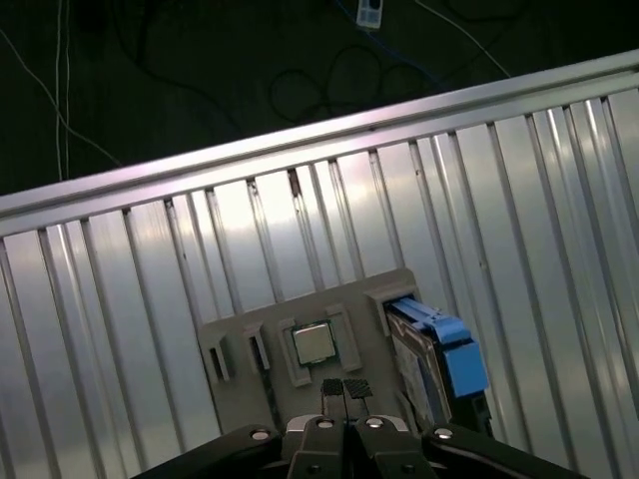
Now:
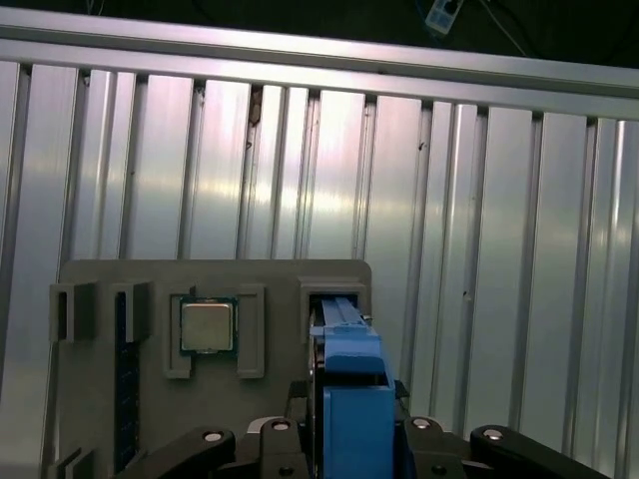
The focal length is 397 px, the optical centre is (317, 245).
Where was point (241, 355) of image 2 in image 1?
[342, 356]
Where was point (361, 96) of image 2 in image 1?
[365, 152]
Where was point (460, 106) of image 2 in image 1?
[435, 136]
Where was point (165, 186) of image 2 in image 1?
[250, 256]
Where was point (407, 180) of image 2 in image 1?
[415, 198]
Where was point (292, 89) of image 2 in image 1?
[316, 164]
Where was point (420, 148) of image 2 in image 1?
[417, 173]
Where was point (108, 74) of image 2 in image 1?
[184, 196]
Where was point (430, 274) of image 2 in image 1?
[452, 259]
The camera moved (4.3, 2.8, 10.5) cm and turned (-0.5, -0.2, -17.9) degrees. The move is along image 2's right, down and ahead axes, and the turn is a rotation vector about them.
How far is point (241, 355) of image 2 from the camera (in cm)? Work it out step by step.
In image 1: (342, 356)
Lens distortion: small
With the camera's turn undone = (342, 356) rotated by (0.5, 0.2, 17.9) degrees = (309, 355)
Parallax in x = 309 − 241 = 68 px
Pixels from centre = 309 − 317 = -8 px
Depth = (focal length × move right − pixels from centre × move ahead) / parallax = (397 × 4.3 − (-8) × 10.5) / 68 = (1707.1 − (-84)) / 68 = 1791.1 / 68 = 26.3 cm
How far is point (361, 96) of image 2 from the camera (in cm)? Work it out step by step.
In image 1: (365, 152)
Lens distortion: small
With the camera's turn undone = (365, 152) rotated by (0.5, 0.2, 17.9) degrees = (393, 168)
Parallax in y = 168 − 96 = 72 px
Pixels from centre = 168 − 245 = -77 px
Depth = (focal length × move down − pixels from centre × move ahead) / parallax = (397 × 2.8 − (-77) × 10.5) / 72 = (1111.6 − (-808.5)) / 72 = 1920.1 / 72 = 26.7 cm
